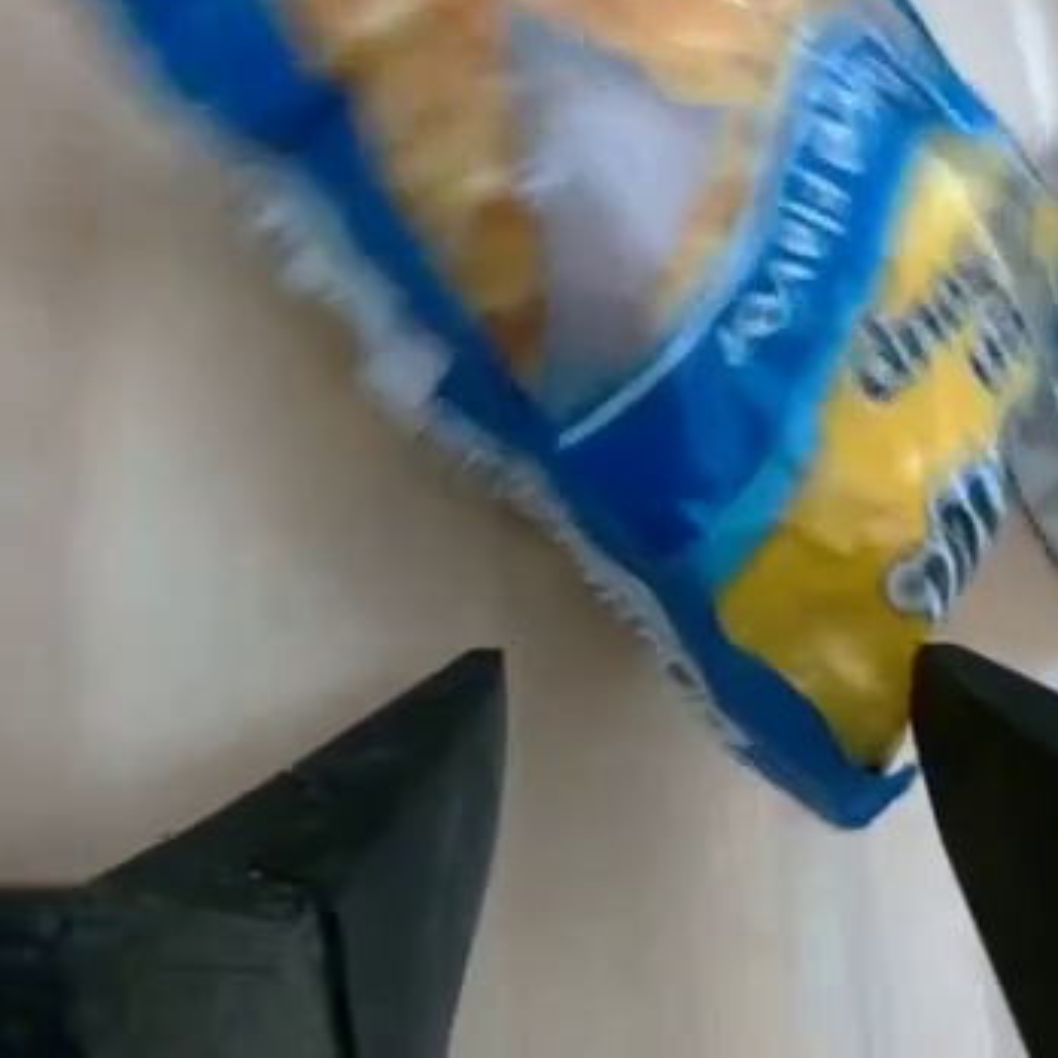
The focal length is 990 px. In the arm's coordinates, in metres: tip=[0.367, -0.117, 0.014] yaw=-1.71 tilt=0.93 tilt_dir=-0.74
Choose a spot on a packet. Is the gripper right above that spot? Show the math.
Packet: at (673, 223)
Spot straight below the gripper: (707, 685)
Offset right in the picture ≈ -0.023 m
Offset up in the picture ≈ 0.037 m
Picture right, in the arm's axes = (cos(yaw), sin(yaw)) = (cos(-1.71), sin(-1.71)) = (-0.139, -0.990)
Picture up, in the arm's axes = (-sin(yaw), cos(yaw)) = (0.990, -0.139)
Move = offset right × picture right + offset up × picture up = -0.023 × (-0.139, -0.990) + 0.037 × (0.990, -0.139) = (0.040, 0.018) m
New position = tip + move = (0.367, -0.117) + (0.040, 0.018) = (0.407, -0.099) m
Length of the move = √(0.040² + 0.018²) = 0.044 m
Lined up (within 0.02 m)? 0.044 ≥ 0.02, so no
